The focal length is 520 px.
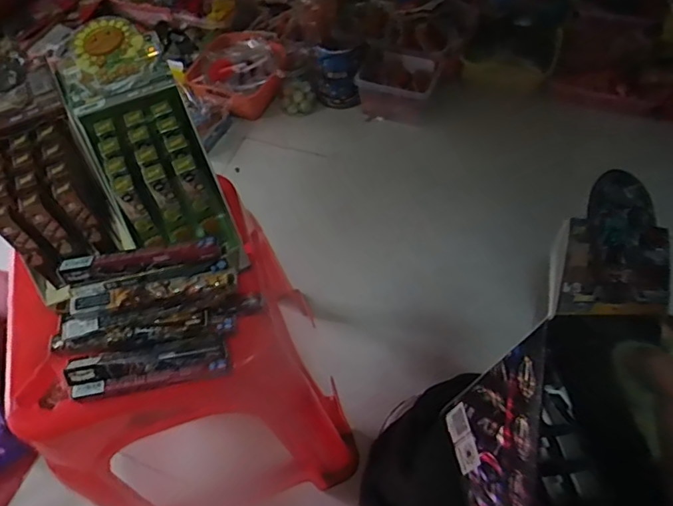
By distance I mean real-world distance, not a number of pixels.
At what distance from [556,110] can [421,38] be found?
1.435 feet

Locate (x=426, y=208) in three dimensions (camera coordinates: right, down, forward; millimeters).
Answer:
(224, -110, 1287)

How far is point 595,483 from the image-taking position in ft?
1.316

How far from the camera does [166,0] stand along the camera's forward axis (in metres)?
1.496

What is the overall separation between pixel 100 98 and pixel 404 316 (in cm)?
79.1

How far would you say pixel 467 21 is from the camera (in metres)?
1.369

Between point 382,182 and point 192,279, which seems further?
point 382,182

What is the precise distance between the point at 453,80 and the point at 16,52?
45.84 inches

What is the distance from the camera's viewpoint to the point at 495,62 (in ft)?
4.515

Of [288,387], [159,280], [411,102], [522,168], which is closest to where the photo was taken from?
[159,280]

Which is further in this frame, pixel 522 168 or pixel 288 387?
pixel 522 168

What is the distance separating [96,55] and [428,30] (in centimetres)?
106.8

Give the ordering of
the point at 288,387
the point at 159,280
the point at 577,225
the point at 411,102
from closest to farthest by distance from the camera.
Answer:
the point at 577,225 < the point at 159,280 < the point at 288,387 < the point at 411,102

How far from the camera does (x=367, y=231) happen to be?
4.095 ft

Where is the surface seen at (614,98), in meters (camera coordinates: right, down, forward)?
(0.771, -0.426, 1.436)

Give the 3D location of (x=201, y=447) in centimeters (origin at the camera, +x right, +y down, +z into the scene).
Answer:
(-26.4, 37.8, 101.1)

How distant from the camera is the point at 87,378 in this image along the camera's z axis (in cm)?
51.0

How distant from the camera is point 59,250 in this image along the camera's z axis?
509 millimetres

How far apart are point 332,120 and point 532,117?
0.565 metres

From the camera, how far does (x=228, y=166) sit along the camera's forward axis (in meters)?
1.302

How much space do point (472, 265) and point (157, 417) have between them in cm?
75.6

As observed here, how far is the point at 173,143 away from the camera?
491 mm

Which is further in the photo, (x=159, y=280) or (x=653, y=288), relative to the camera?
(x=159, y=280)
